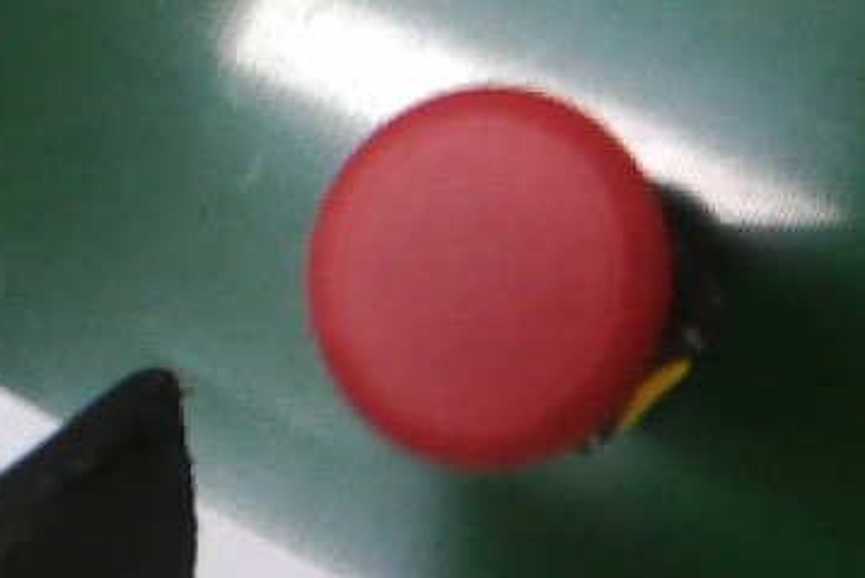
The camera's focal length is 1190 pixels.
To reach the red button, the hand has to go left.
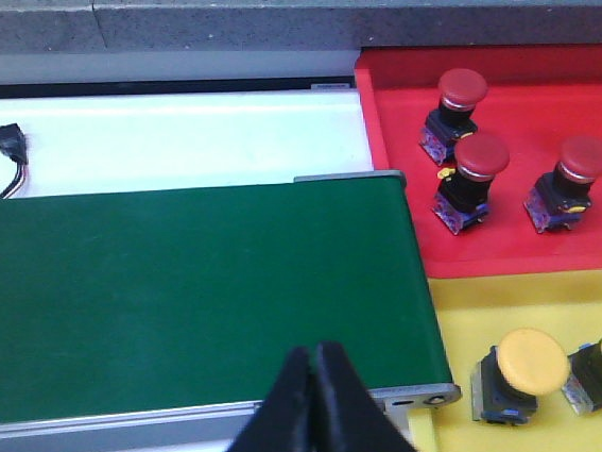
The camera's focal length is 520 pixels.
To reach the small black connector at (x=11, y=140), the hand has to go left.
